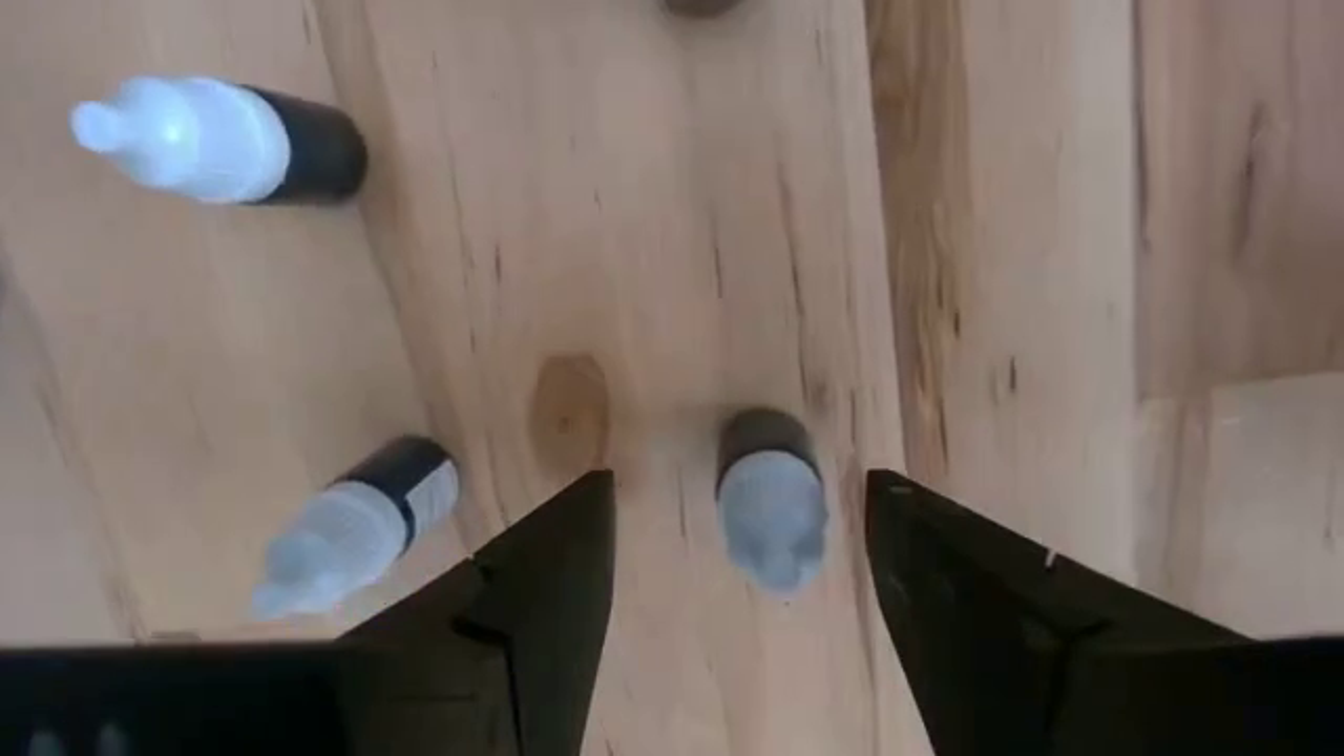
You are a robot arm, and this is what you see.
Grasp planning: width of the small white-capped bottle at (x=771, y=492) in centimetres?
1.7 cm
What's the z-distance of the small white-capped bottle at (x=771, y=492) from the camera in centimetres?
10.4 cm
